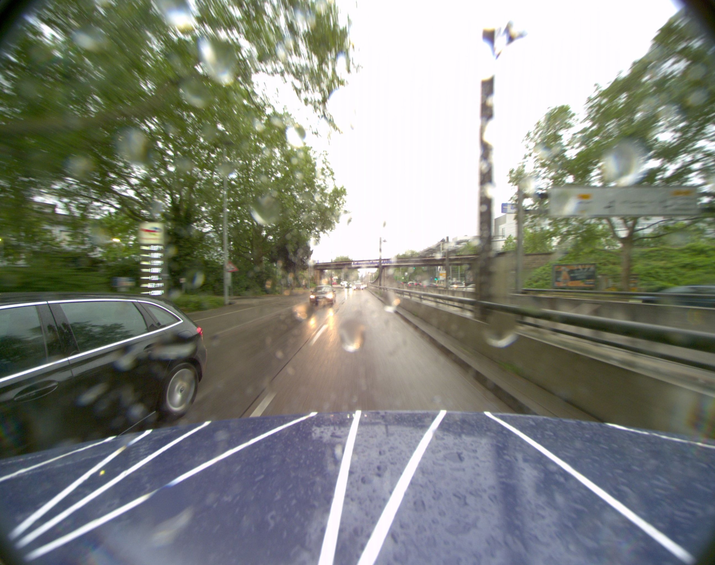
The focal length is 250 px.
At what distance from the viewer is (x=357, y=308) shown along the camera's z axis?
1623cm

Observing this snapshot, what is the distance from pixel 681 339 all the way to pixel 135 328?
1355 centimetres

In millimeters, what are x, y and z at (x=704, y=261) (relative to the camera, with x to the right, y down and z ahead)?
(38753, -2719, 28137)

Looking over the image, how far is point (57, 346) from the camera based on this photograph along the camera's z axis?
1931mm

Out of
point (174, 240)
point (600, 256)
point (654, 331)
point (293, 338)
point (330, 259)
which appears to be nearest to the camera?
point (293, 338)

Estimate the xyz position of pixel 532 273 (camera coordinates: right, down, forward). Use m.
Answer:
(25.78, -1.73, 37.21)

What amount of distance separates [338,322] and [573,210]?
16025 millimetres

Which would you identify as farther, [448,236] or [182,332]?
[448,236]

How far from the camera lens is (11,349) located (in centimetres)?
177

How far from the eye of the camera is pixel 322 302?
17702mm

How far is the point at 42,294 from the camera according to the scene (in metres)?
8.98

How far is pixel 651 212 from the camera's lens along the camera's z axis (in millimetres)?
15307

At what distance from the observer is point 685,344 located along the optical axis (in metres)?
7.75

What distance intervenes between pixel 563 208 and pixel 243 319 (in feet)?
62.9

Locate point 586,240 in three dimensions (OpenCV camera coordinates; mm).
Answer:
(23002, -4565, 25421)

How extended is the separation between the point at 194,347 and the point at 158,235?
11.4m

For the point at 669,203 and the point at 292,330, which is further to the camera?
the point at 669,203

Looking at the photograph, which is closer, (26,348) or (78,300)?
(26,348)

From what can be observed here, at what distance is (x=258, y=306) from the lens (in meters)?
16.4

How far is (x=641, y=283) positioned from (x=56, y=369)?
43.1 metres

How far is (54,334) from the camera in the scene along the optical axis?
1.95m

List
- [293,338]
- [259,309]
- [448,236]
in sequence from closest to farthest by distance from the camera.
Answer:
[293,338] → [259,309] → [448,236]

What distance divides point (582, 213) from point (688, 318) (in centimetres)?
1002
